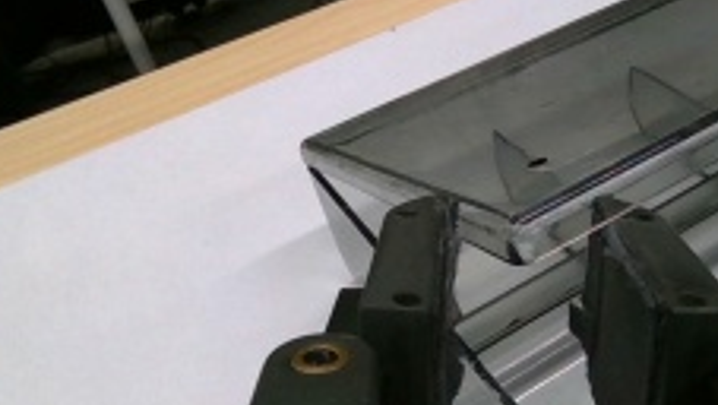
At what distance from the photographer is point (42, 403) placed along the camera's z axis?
21.4 centimetres

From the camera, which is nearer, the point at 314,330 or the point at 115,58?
the point at 314,330

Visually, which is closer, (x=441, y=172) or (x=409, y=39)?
(x=441, y=172)

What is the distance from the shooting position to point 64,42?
1.969 meters

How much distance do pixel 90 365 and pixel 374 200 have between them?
4.38 inches

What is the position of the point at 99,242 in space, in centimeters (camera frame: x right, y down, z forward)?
(-9.4, 1.5, 26.9)

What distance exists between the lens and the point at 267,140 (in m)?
0.298

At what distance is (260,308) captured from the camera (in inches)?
8.82

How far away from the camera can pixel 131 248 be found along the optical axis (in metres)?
0.262

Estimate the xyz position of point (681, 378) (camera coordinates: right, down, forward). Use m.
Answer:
(0.036, 0.020, 0.071)

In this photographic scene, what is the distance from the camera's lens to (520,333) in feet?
0.607

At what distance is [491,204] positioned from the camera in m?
0.116

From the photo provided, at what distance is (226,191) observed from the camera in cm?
27.7

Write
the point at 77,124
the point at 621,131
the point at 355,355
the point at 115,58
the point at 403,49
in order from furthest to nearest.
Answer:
the point at 115,58
the point at 77,124
the point at 403,49
the point at 621,131
the point at 355,355

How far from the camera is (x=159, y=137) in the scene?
1.044ft

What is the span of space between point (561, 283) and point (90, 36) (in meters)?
2.021

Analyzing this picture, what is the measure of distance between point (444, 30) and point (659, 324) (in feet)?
0.943

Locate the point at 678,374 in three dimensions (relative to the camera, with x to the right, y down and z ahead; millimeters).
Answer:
(36, 19, 71)

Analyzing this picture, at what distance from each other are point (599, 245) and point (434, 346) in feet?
0.096

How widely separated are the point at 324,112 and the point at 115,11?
4.374ft

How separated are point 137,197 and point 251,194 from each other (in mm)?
48

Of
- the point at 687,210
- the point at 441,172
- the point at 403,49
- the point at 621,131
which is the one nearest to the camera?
the point at 621,131
